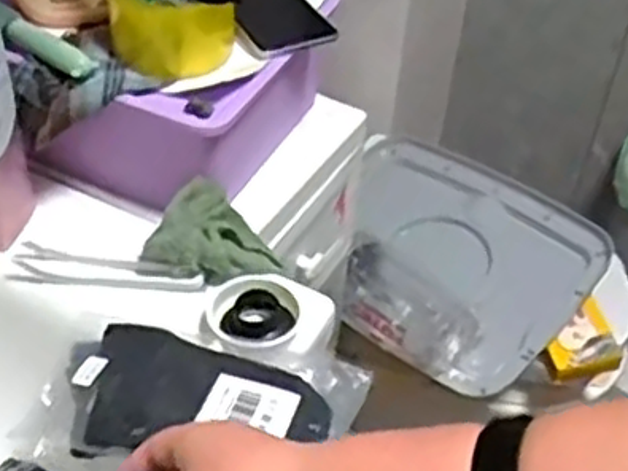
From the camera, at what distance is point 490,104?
1.724m

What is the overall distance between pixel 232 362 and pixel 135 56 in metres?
0.259

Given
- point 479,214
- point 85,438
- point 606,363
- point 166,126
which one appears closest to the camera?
point 85,438

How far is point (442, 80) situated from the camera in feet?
4.969

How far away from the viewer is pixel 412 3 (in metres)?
1.378

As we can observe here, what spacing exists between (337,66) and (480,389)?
0.699 m

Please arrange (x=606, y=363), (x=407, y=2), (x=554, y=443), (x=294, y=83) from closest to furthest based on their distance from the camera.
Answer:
1. (x=554, y=443)
2. (x=294, y=83)
3. (x=606, y=363)
4. (x=407, y=2)

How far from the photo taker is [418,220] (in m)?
1.238

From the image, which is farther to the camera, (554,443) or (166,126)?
(166,126)

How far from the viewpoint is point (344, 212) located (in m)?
0.943

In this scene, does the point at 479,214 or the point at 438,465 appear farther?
the point at 479,214

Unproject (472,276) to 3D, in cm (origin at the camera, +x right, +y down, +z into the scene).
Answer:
(19.7, 5.0, 116.2)

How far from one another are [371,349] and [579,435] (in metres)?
0.820

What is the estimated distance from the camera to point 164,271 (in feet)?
2.397

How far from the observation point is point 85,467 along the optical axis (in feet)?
1.998

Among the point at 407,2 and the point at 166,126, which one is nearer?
the point at 166,126

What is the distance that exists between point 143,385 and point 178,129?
7.94 inches

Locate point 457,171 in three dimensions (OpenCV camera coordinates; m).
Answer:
(0.193, -0.087, 1.268)

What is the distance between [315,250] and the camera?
0.961 m

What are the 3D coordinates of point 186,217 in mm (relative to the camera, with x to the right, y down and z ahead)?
(-97, -14, 721)

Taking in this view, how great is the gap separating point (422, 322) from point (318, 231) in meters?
0.209

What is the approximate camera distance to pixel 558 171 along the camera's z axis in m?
1.846

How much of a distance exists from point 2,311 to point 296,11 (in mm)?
364
